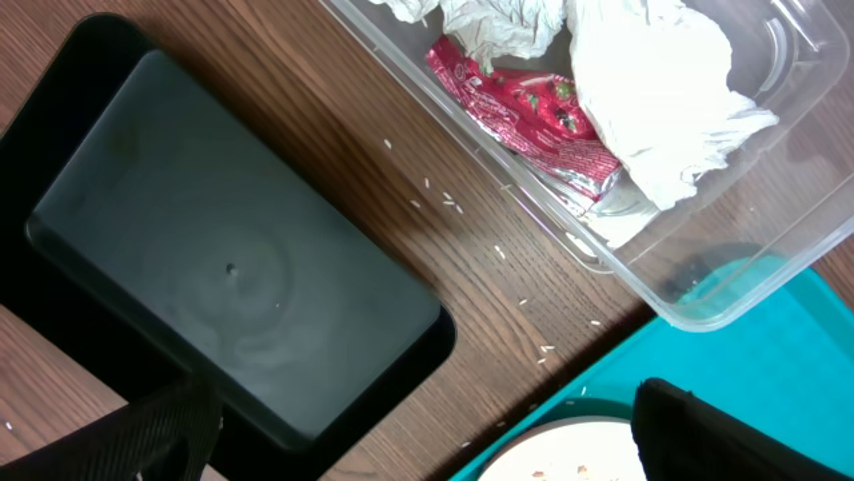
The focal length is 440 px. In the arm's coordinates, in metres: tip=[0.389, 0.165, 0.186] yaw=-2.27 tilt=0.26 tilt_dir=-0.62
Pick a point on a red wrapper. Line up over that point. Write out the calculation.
Red wrapper: pixel (521, 102)
Spot straight below the gripper: (432, 236)
Error right in the picture ≈ 0.047 m
Error up in the picture ≈ 0.080 m
Picture right, in the arm's axes = (cos(yaw), sin(yaw)) = (cos(-2.27), sin(-2.27)) = (-0.644, -0.765)
Picture up, in the arm's axes = (-sin(yaw), cos(yaw)) = (0.765, -0.644)
Move = error right × picture right + error up × picture up = 0.047 × (-0.644, -0.765) + 0.080 × (0.765, -0.644) = (0.031, -0.087) m
Goal = tip + move = (0.389, 0.165) + (0.031, -0.087) = (0.420, 0.078) m
Distance to move = √(0.031² + (-0.087)²) = 0.092 m
Already lined up (within 0.02 m)? 0.092 ≥ 0.02, so no
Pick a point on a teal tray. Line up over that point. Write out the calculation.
Teal tray: pixel (766, 368)
Spot straight below the gripper: (432, 236)
Error right in the picture ≈ 0.227 m
Error up in the picture ≈ -0.087 m
Picture right, in the arm's axes = (cos(yaw), sin(yaw)) = (cos(-2.27), sin(-2.27)) = (-0.644, -0.765)
Picture up, in the arm's axes = (-sin(yaw), cos(yaw)) = (0.765, -0.644)
Move = error right × picture right + error up × picture up = 0.227 × (-0.644, -0.765) + (-0.087) × (0.765, -0.644) = (-0.213, -0.118) m
Goal = tip + move = (0.389, 0.165) + (-0.213, -0.118) = (0.176, 0.047) m
Distance to move = √((-0.213)² + (-0.118)²) = 0.244 m
Already lined up (within 0.02 m)? 0.244 ≥ 0.02, so no
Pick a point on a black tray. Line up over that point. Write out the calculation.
Black tray: pixel (131, 353)
Spot straight below the gripper: (432, 236)
Error right in the picture ≈ -0.209 m
Error up in the picture ≈ -0.084 m
Picture right, in the arm's axes = (cos(yaw), sin(yaw)) = (cos(-2.27), sin(-2.27)) = (-0.644, -0.765)
Picture up, in the arm's axes = (-sin(yaw), cos(yaw)) = (0.765, -0.644)
Move = error right × picture right + error up × picture up = -0.209 × (-0.644, -0.765) + (-0.084) × (0.765, -0.644) = (0.070, 0.214) m
Goal = tip + move = (0.389, 0.165) + (0.070, 0.214) = (0.459, 0.379) m
Distance to move = √(0.070² + 0.214²) = 0.225 m
Already lined up (within 0.02 m)? 0.225 ≥ 0.02, so no
